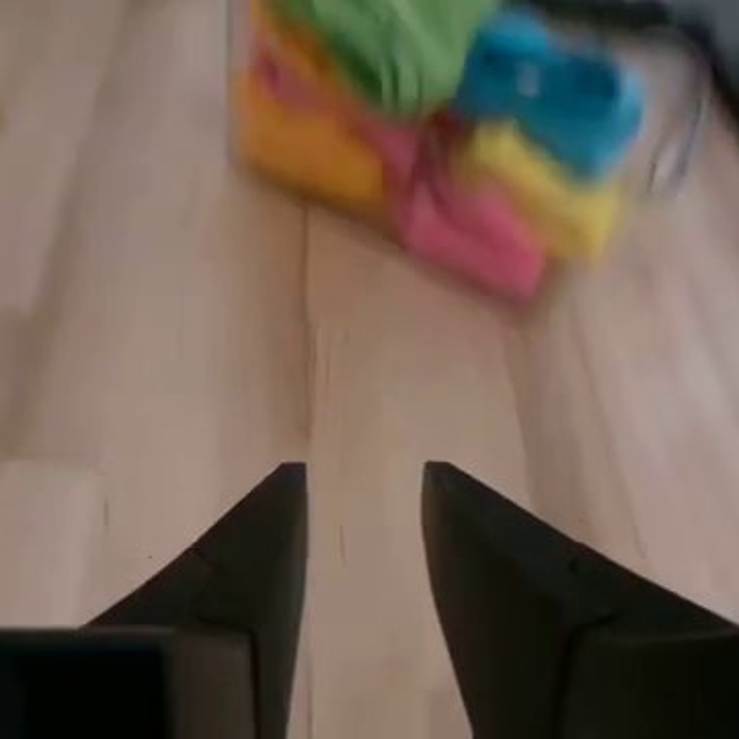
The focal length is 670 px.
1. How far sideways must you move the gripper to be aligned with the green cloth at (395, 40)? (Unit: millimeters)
right 30 millimeters
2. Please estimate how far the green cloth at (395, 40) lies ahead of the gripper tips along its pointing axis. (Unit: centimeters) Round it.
approximately 27 centimeters
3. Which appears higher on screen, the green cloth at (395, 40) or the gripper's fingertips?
the green cloth at (395, 40)
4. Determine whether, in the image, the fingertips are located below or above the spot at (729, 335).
below
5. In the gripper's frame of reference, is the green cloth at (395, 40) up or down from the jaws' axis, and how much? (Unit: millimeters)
up 94 millimeters
